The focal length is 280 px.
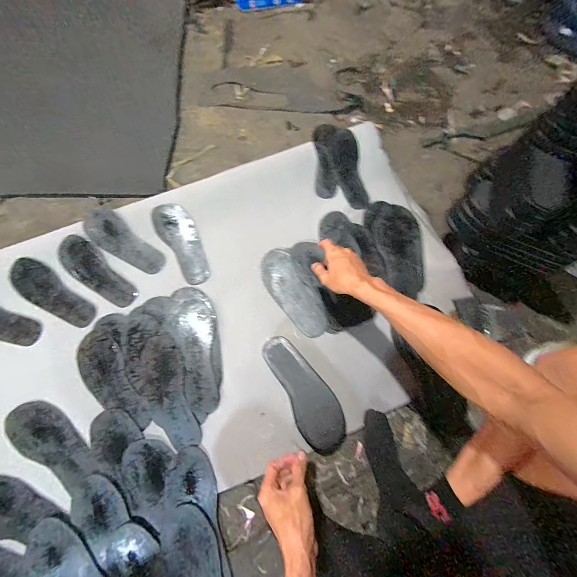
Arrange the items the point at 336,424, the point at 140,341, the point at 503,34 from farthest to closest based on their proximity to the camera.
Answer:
the point at 503,34, the point at 140,341, the point at 336,424

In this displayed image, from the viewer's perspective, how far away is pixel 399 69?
0.889 meters

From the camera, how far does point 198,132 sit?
0.852 metres

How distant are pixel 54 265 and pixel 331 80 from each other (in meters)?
0.945

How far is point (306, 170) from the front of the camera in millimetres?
787

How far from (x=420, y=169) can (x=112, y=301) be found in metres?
0.938

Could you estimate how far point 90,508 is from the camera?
1.823 feet

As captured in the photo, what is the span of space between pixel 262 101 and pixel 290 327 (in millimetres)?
720

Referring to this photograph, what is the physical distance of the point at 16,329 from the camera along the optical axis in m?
0.658

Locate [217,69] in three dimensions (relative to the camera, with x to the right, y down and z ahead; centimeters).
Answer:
(-22.9, -70.6, 91.4)

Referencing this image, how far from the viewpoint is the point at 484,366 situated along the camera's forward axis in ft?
1.139

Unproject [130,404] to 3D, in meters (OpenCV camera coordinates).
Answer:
(-0.339, 0.249, 0.609)

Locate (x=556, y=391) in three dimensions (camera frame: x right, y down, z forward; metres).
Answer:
(0.280, 0.108, 0.296)

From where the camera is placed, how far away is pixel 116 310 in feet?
2.226

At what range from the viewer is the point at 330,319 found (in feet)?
2.192

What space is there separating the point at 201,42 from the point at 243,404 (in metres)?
1.129

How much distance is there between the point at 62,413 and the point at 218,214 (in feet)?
1.877

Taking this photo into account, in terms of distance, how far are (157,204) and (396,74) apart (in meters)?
0.827

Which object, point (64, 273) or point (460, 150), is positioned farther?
point (460, 150)

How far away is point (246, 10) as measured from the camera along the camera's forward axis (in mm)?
970

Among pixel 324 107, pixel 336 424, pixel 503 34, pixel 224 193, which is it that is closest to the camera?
pixel 336 424

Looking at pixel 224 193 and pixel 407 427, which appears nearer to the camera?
pixel 407 427

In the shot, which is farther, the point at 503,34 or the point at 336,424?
the point at 503,34
